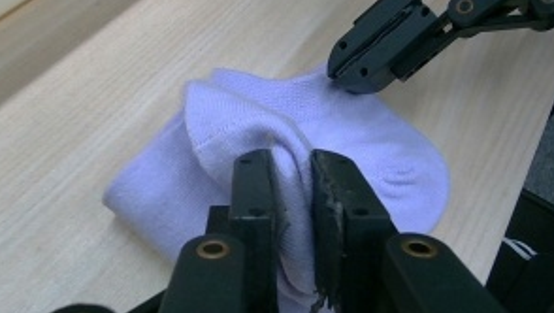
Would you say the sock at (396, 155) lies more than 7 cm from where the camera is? Yes
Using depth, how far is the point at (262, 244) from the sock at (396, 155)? 9.4 cm
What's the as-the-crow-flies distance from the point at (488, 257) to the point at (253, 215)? 12.0 cm
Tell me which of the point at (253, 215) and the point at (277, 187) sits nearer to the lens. The point at (253, 215)
